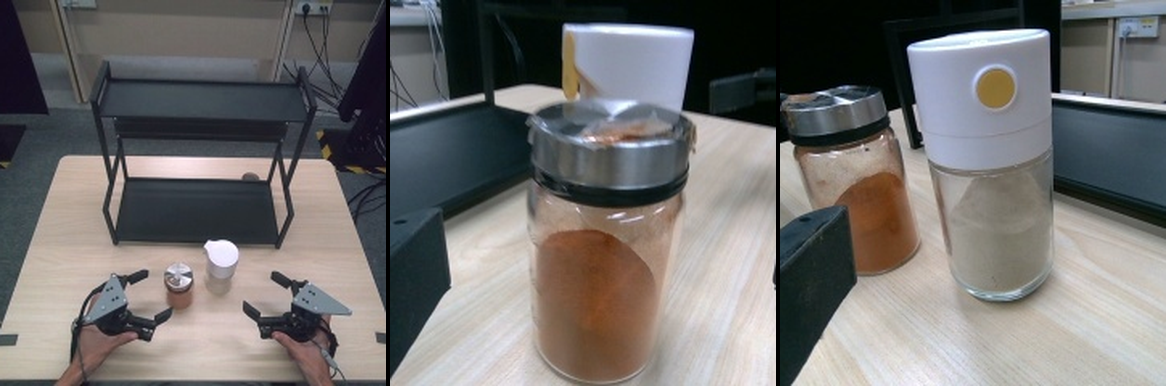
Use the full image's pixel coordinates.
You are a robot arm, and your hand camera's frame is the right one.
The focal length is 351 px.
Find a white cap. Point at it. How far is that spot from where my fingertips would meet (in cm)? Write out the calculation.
Where the fingertips would meet: at (1014, 213), depth ~ 11.2 cm
White cap: at (980, 85), depth ~ 13.5 cm
Forward = object depth - fingertip depth = 13.5 - 11.2 = 2.3 cm
Right of the fingertips ~ -1.1 cm
Down from the fingertips ~ -4.8 cm
Distance = sqrt(forward**2 + right**2 + down**2) = sqrt(2.3**2 + (-1.1)**2 + (-4.8)**2) = 5.4 cm
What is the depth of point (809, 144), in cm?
19.1
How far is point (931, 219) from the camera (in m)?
0.289
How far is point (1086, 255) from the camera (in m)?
0.232
